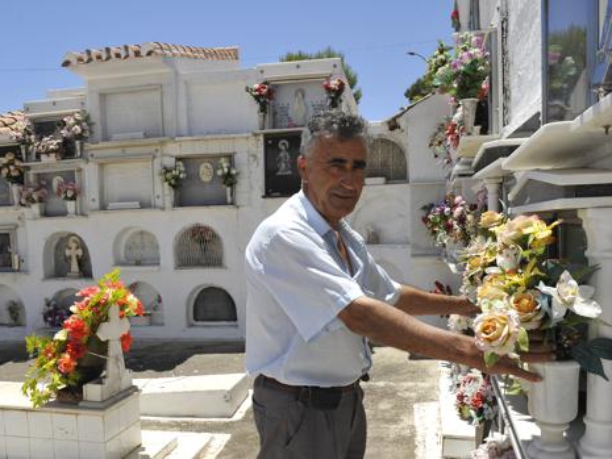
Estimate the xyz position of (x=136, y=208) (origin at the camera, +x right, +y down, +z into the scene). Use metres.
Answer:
(-4.79, -0.60, 14.33)

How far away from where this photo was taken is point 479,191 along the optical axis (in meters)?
6.17

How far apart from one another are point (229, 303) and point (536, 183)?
12349mm

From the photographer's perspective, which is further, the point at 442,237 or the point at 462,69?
the point at 442,237

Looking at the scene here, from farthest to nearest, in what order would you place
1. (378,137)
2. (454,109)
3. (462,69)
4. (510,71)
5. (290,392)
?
(378,137) > (454,109) > (462,69) > (510,71) > (290,392)

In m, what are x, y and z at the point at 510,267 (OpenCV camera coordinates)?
(0.87, 0.16, 2.26)

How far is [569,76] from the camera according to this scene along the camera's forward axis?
276cm

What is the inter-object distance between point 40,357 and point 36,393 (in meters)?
0.40

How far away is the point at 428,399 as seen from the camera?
8.18 meters

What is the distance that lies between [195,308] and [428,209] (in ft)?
23.1

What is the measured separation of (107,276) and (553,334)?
16.9 feet

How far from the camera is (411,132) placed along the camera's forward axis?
489 inches

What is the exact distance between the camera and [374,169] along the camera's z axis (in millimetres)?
13435

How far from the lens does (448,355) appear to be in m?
1.98

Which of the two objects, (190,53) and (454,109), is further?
(190,53)

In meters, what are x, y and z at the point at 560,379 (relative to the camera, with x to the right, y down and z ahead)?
(1.00, 0.59, 2.10)

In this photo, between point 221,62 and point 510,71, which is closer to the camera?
point 510,71

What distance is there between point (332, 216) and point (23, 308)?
15877 millimetres

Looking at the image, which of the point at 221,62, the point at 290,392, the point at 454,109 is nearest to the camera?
the point at 290,392

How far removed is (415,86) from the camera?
23.7 m

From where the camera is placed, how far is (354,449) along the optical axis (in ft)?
8.97

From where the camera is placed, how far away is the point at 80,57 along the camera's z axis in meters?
14.2

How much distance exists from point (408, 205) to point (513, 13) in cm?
817
